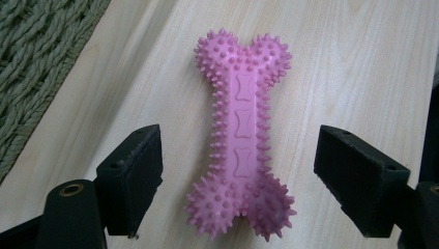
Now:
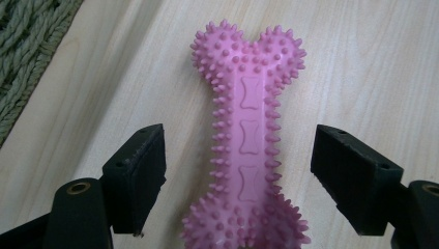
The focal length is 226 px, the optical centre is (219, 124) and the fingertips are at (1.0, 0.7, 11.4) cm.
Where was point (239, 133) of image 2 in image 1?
[234, 120]
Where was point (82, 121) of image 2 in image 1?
[99, 115]
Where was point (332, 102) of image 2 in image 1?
[317, 99]
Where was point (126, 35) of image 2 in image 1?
[139, 43]
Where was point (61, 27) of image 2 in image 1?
[85, 35]
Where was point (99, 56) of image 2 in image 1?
[116, 60]
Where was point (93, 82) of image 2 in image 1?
[110, 81]
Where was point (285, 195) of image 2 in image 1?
[275, 175]
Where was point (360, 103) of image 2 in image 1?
[342, 100]
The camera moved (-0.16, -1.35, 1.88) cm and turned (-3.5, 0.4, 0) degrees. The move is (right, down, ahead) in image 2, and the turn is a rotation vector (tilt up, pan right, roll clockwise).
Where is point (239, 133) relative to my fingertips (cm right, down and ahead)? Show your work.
Match in image 1: (234, 120)
Lens distortion: small
Corrected for the turn = (234, 120) rotated by (3.5, -0.4, 0) degrees = (232, 106)
Disparity in y = 106 - 133 = -27 px
Pixels from centre = 106 - 124 = -18 px
Depth = (focal length * move down - pixels from centre * move ahead) / disparity = (226 * (-1.35) - (-18) * 1.88) / (-27) = (-305.1 - (-33.84)) / (-27) = -271.26 / (-27) = 10.0 cm
Right of the camera = (x - centre x) * depth / focal length = (239 - 219) * 10.0 / 226 = 0.9 cm
Down from the camera = (y - centre y) * depth / focal length = (133 - 124) * 10.0 / 226 = 0.4 cm
From the fingertips = (right, down, depth) - fingertips = (0.9, 0.4, 10.0) - (1.0, 0.7, 11.4) = (-0.1, -0.3, -1.4) cm
Would closing now pinch that exact spot? yes
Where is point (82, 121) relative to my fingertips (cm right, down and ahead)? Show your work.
Match in image 1: (99, 115)
Lens distortion: small
Corrected for the turn = (99, 115) rotated by (3.5, -0.4, 0) degrees = (96, 101)
Disparity in y = 101 - 121 = -20 px
Pixels from centre = 101 - 124 = -23 px
Depth = (focal length * move down - pixels from centre * move ahead) / disparity = (226 * (-1.35) - (-23) * 1.88) / (-20) = (-305.1 - (-43.24)) / (-20) = -261.86 / (-20) = 13.1 cm
Right of the camera = (x - centre x) * depth / focal length = (82 - 219) * 13.1 / 226 = -7.9 cm
Down from the camera = (y - centre y) * depth / focal length = (121 - 124) * 13.1 / 226 = -0.2 cm
From the fingertips = (right, down, depth) - fingertips = (-7.9, -0.2, 13.1) - (1.0, 0.7, 11.4) = (-8.9, -0.9, 1.7) cm
Would closing now pinch that exact spot? no
